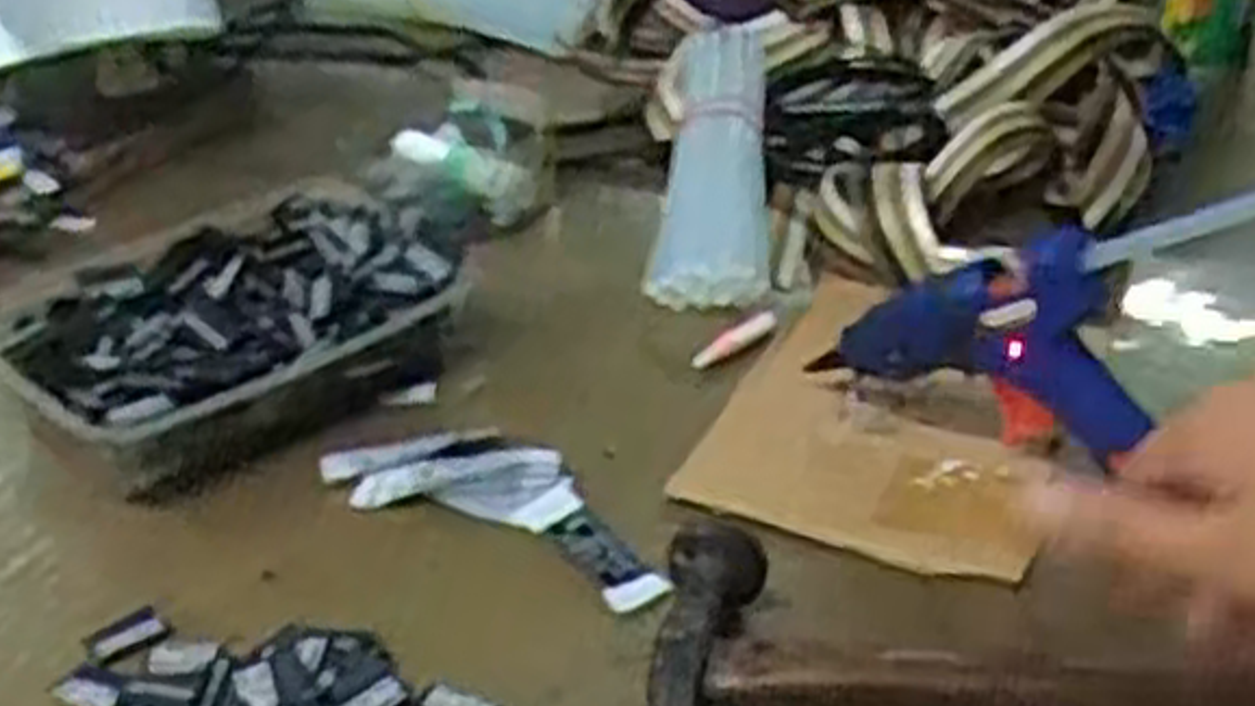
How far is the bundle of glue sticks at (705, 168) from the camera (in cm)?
74.9
